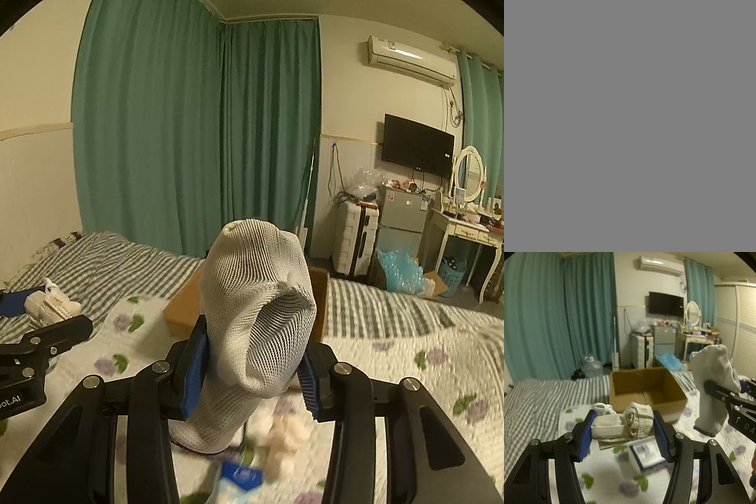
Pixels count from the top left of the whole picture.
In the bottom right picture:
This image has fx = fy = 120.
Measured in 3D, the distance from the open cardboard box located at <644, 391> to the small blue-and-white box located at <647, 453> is 0.29 metres.
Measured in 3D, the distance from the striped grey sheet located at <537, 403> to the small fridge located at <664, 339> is 1.87 metres.
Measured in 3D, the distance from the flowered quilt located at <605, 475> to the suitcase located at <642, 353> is 1.78 metres.
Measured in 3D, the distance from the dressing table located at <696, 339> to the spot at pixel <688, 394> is 1.82 metres.
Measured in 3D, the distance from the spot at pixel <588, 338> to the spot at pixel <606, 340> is 0.34 metres.
